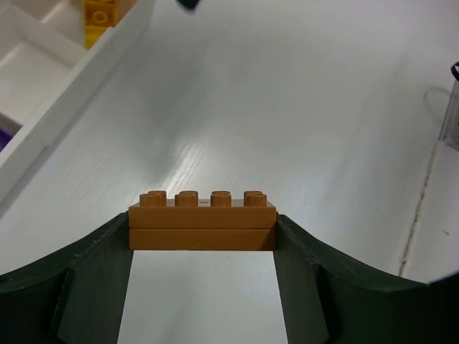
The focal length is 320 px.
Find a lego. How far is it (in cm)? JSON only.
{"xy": [220, 211], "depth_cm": 13.5}
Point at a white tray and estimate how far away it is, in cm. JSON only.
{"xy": [25, 72], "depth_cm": 30.3}
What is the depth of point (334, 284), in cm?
7.2
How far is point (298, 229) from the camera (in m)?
0.122
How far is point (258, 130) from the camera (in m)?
0.359
